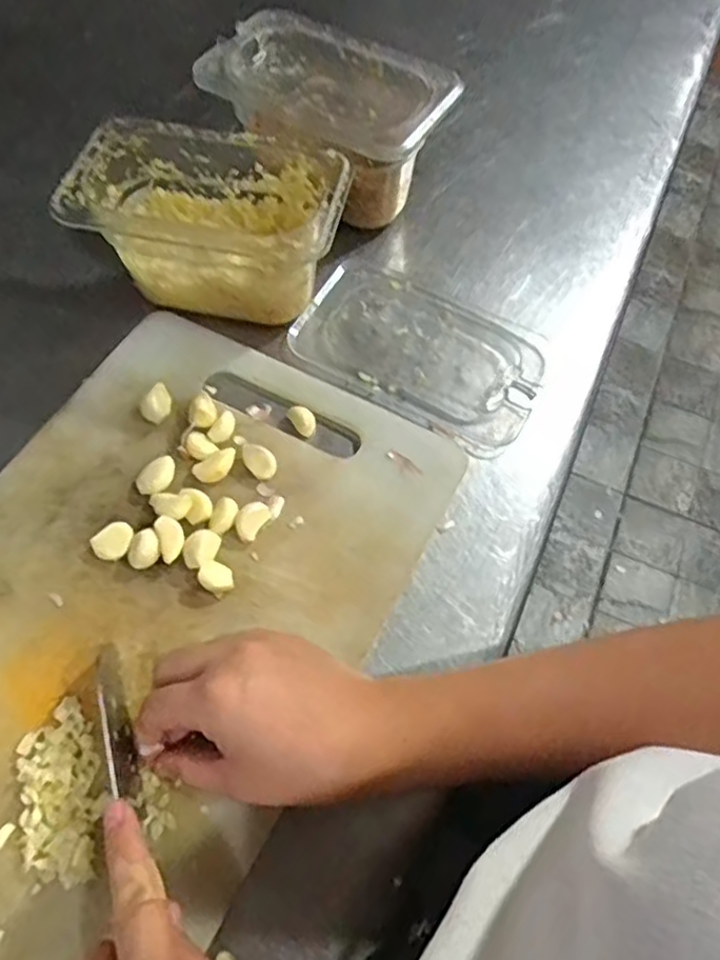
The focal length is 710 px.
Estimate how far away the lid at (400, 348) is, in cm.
49.3
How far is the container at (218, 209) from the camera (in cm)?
47.3
